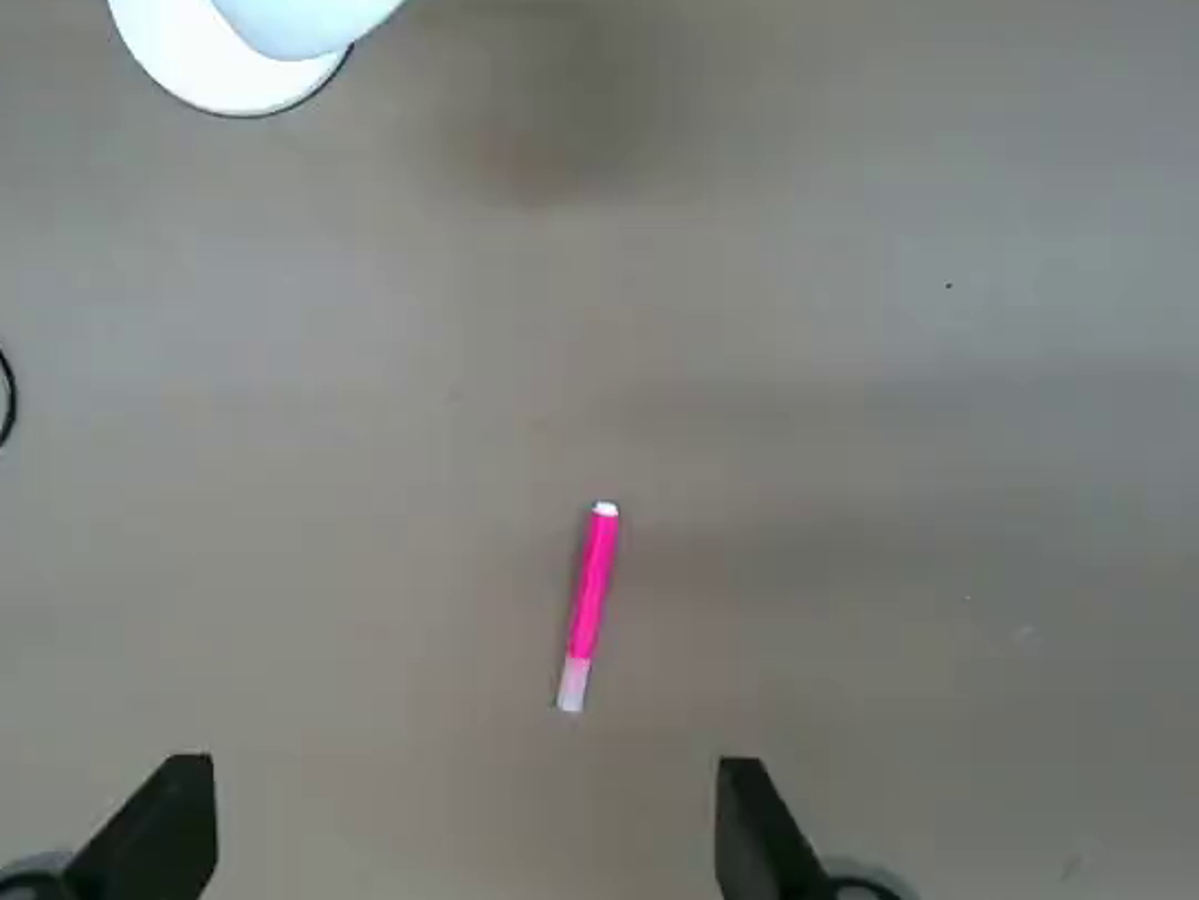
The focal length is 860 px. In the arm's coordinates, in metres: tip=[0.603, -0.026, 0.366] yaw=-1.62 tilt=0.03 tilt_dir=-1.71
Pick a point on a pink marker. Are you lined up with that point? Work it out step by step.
Pink marker: pixel (590, 608)
Going straight down, the gripper lands at: (495, 499)
Error right in the image ≈ 0.056 m
Error up in the image ≈ -0.066 m
Image right, in the arm's axes = (cos(yaw), sin(yaw)) = (cos(-1.62), sin(-1.62)) = (-0.049, -0.999)
Image up, in the arm's axes = (-sin(yaw), cos(yaw)) = (0.999, -0.049)
Move = error right * image right + error up * image up = 0.056 * (-0.049, -0.999) + (-0.066) * (0.999, -0.049) = (-0.069, -0.053) m
Target = tip + move = (0.603, -0.026) + (-0.069, -0.053) = (0.534, -0.079) m
Length of the move = sqrt((-0.069)^2 + (-0.053)^2) = 0.087 m
Lined up (within 0.02 m)? 0.087 >= 0.02, so no
